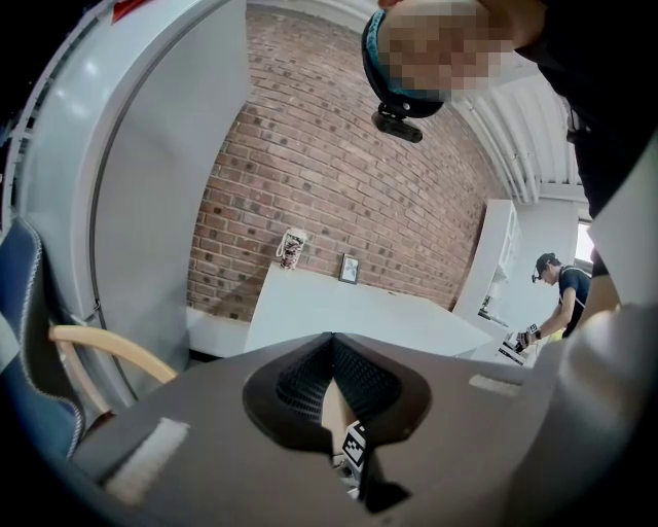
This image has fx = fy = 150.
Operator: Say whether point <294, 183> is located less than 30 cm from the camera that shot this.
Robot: No.
